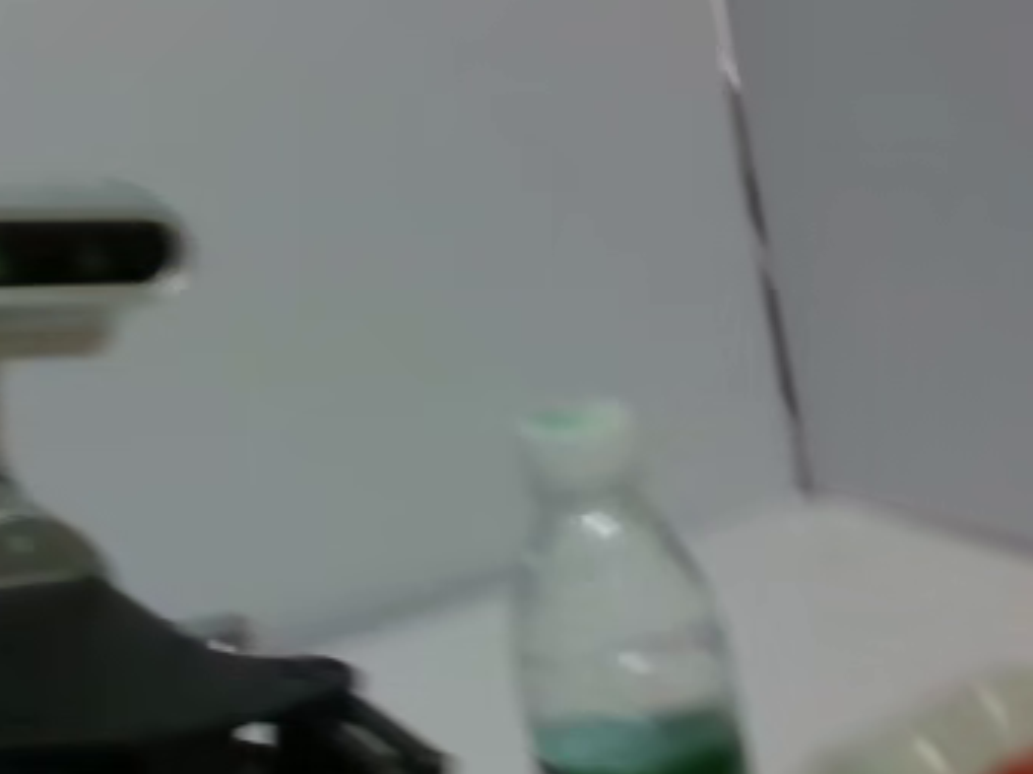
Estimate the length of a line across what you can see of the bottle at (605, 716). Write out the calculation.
Physical size ≈ 5.7 cm
Edge pixels: (531, 729), (736, 695)
Size in the image = sqrt((736 - 531)^2 + (729 - 695)^2) = 208 px
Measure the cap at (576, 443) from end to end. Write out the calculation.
Physical size ≈ 3.1 cm
Edge pixels: (522, 443), (638, 443)
Size in the image = 638 - 522 = 116 px
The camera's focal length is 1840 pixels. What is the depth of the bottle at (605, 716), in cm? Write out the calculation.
Depth = focal length * physical size / size in the image = 1840 * 5.7 / 208 = 50.4 cm
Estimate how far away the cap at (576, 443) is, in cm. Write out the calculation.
Depth = focal length * physical size / size in the image = 1840 * 3.1 / 116 = 49.2 cm
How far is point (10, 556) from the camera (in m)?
0.442
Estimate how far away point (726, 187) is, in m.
0.952
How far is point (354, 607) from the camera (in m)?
0.936
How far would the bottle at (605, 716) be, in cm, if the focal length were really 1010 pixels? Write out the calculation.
Depth = focal length * physical size / size in the image = 1010 * 5.7 / 208 = 27.7 cm
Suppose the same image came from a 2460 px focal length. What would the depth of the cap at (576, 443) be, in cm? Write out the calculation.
Depth = focal length * physical size / size in the image = 2460 * 3.1 / 116 = 65.7 cm
